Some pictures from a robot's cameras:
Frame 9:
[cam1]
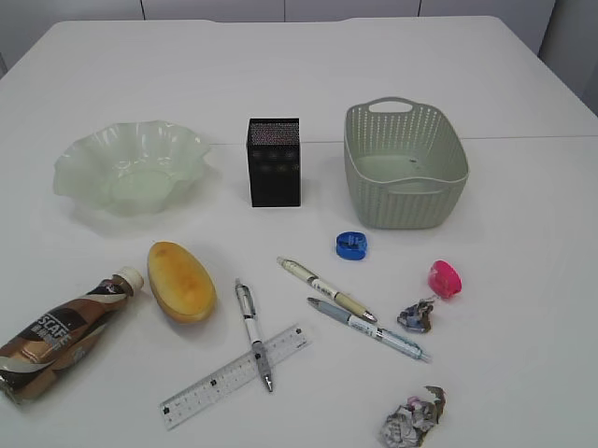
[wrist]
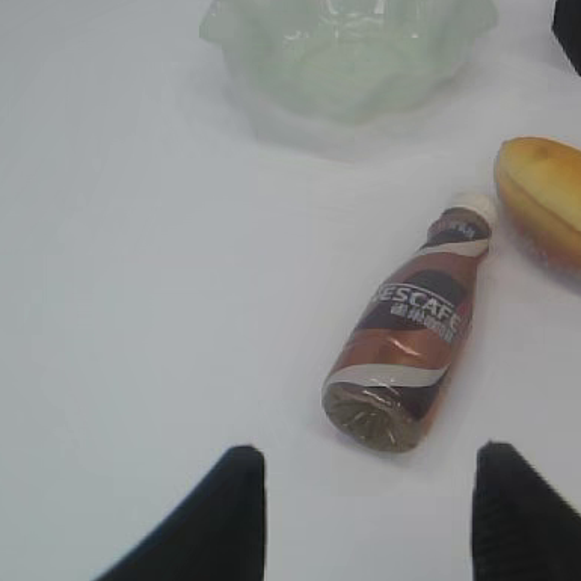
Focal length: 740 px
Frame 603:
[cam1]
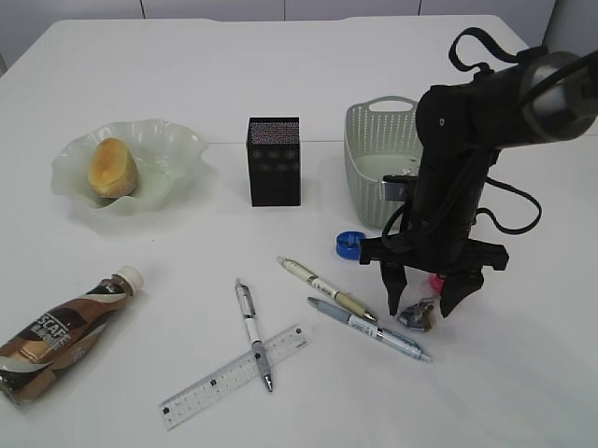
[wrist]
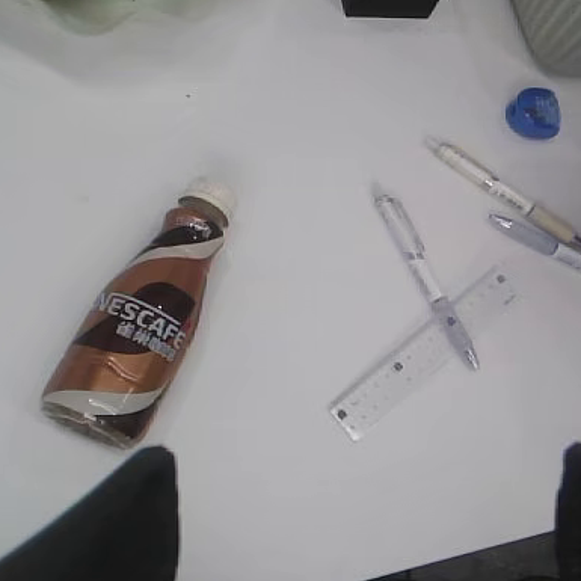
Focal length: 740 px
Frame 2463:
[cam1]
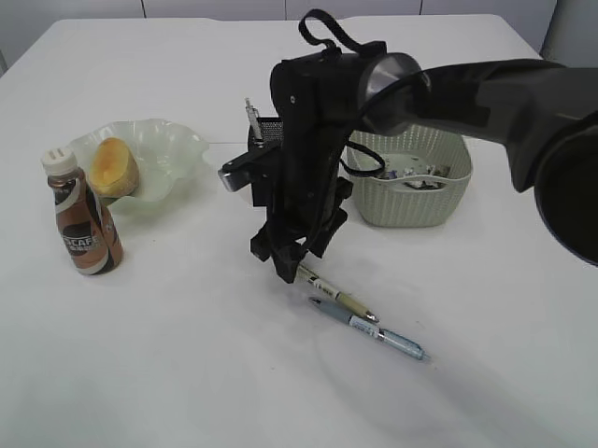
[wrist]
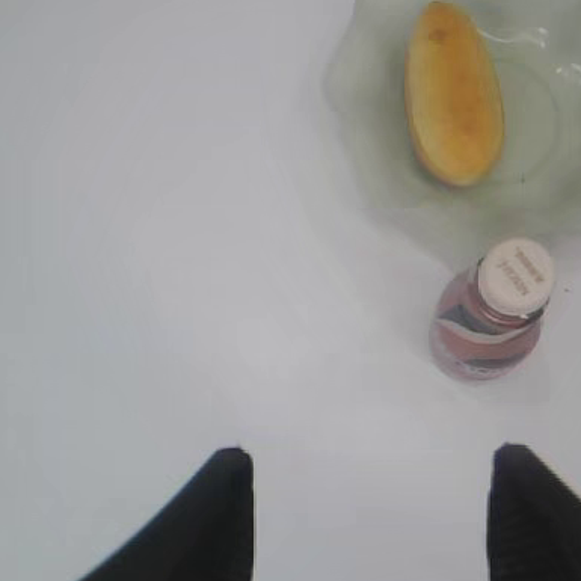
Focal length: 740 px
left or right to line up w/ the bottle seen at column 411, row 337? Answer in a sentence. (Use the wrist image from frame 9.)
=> In the photo, the bottle seen at column 411, row 337 is found to the right of the gripper.
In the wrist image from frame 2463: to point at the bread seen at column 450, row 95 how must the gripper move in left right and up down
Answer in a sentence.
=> Along its own axes, the gripper should go toward the bread seen at column 450, row 95 by 2.0 inches right and 1.1 inches up.
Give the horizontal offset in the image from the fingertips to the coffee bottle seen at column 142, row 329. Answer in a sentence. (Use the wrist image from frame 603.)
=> Centering the tool tip on the coffee bottle seen at column 142, row 329 calls for a sideways translation of 4.7 inches left.
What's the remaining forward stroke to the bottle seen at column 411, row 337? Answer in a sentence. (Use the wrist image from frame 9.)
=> The approach-axis offset between the TCP and the bottle seen at column 411, row 337 is 9.3 inches.
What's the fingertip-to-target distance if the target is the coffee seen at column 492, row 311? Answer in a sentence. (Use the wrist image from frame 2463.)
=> The gap from the gripper tips to the coffee seen at column 492, row 311 is around 8.6 inches.
